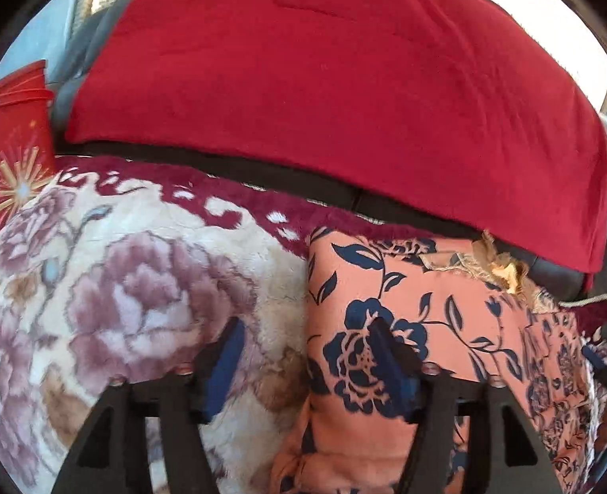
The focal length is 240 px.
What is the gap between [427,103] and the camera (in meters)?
0.228

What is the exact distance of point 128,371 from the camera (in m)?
0.090

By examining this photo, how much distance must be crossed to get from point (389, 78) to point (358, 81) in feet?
0.131

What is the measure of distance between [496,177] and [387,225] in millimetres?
185

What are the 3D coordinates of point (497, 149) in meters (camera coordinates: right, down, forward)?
(0.262, -0.135, 0.231)

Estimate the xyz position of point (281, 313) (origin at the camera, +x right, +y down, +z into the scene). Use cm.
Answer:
(-1.4, 4.1, 14.8)

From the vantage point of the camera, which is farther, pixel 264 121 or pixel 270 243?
pixel 264 121

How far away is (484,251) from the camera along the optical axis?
19.8cm

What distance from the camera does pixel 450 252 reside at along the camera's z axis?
0.621 ft

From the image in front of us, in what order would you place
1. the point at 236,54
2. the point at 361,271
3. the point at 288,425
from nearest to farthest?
the point at 288,425 → the point at 361,271 → the point at 236,54

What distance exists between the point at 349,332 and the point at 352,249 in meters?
0.057

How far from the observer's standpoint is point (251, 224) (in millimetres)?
190

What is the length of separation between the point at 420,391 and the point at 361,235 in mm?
166

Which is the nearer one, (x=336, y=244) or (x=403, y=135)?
(x=336, y=244)

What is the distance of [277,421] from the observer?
104 millimetres

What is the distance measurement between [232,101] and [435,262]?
0.874 feet

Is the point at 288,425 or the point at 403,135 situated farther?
the point at 403,135

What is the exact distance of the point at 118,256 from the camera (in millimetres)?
124

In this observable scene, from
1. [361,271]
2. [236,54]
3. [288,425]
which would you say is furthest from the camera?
[236,54]

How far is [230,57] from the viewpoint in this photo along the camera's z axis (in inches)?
8.66

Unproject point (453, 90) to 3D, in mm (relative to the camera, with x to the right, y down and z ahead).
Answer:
(191, -204, 218)

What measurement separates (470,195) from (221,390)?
32.0 centimetres

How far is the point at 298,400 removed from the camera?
0.115m
